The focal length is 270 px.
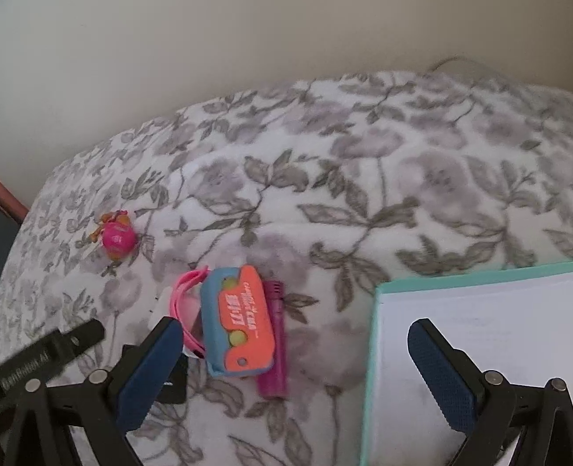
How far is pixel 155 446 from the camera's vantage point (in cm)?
14.8

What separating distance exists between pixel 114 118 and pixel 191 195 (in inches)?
15.86

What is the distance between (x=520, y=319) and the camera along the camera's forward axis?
4.86 inches

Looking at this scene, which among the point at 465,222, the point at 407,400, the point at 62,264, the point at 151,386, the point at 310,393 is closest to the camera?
the point at 151,386

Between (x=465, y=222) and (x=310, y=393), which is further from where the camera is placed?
(x=465, y=222)

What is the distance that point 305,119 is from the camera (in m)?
0.29

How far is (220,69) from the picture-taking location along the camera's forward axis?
0.37m

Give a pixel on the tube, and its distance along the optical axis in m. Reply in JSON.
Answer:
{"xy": [280, 352], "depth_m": 0.163}

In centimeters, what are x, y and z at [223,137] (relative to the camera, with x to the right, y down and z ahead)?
(-7.8, -11.8, 31.7)

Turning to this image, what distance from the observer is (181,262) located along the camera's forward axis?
0.23 m

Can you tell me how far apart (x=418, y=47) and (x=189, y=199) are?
0.37m

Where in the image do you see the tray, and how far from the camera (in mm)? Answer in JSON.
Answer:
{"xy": [373, 370], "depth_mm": 128}

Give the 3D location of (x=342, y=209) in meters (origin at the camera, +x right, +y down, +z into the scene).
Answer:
(0.044, -0.019, 0.213)

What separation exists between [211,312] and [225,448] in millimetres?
102

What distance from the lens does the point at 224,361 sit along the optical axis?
13.5 cm

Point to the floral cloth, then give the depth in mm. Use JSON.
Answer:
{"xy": [376, 176], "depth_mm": 218}

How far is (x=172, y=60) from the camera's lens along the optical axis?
363 millimetres

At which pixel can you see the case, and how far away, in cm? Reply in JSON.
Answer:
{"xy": [240, 321], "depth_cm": 15.3}

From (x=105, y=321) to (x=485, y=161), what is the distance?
1.332ft

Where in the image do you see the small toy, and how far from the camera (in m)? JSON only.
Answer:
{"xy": [117, 237], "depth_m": 0.241}

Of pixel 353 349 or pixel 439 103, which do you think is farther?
pixel 439 103

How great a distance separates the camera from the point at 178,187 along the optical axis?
290 millimetres

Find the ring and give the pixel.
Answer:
(185,303)
